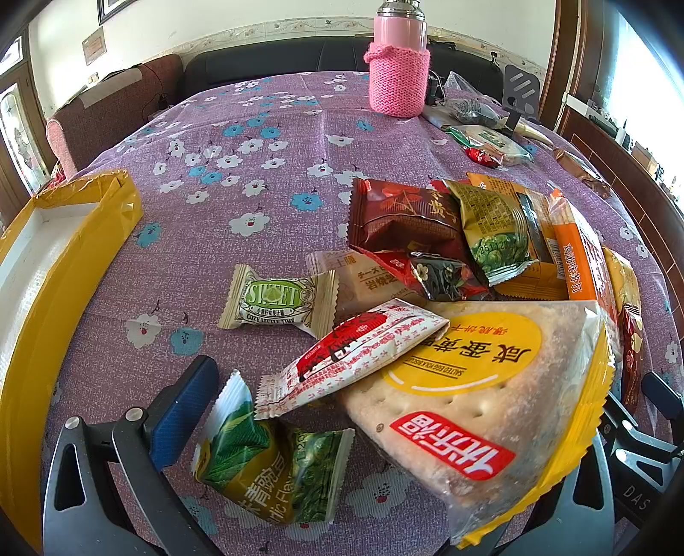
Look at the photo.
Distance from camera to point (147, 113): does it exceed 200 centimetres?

no

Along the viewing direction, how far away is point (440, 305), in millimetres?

I'd estimate 96 millimetres.

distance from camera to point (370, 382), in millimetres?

That's 73 millimetres.

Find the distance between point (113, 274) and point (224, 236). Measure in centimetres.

The distance is about 9.3 centimetres.

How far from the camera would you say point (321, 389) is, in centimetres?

Its depth is about 7.2 centimetres.

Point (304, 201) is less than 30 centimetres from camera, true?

yes

